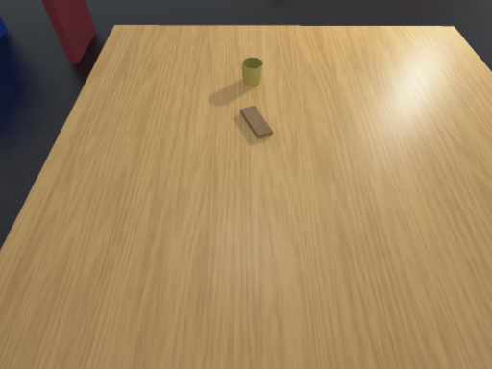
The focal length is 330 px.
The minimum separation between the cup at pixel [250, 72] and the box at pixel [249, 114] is 3.4 inches.
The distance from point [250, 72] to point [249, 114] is 4.9 inches.
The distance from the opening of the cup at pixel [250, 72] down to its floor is 1.7 inches.
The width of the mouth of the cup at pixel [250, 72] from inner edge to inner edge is 2.0 inches.
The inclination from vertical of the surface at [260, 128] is 89°.
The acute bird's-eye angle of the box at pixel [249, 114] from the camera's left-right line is 67°.
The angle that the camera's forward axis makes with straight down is 39°.
